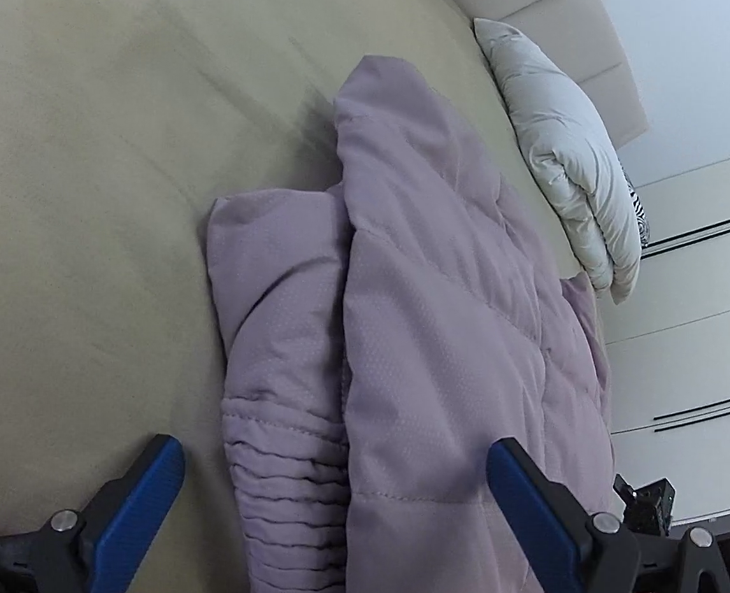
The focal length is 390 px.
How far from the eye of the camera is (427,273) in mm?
136

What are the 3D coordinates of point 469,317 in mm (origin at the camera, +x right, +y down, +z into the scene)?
(39, 7, 142)

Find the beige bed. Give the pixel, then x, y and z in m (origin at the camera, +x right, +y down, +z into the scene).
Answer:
(15, 206), at (-0.112, -0.033, 0.087)

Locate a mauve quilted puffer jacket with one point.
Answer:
(436,348)

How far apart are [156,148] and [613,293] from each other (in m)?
1.73

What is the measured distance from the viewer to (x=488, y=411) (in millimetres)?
125

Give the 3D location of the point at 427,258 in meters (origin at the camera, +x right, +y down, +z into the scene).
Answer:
(0.023, -0.014, 0.142)

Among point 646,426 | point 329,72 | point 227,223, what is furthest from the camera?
point 646,426

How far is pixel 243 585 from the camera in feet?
0.36

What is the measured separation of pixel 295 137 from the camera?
0.21 meters

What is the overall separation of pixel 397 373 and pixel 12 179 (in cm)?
14.3

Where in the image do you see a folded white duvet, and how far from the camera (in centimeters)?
[570, 157], 83.0 centimeters

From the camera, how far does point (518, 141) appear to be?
92.6cm

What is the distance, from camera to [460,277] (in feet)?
0.49

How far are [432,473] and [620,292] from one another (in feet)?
5.41

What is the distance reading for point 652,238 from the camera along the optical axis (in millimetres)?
1955

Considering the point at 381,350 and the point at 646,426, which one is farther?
the point at 646,426

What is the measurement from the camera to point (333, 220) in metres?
0.14

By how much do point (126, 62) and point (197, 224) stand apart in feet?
0.30

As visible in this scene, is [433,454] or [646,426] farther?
[646,426]
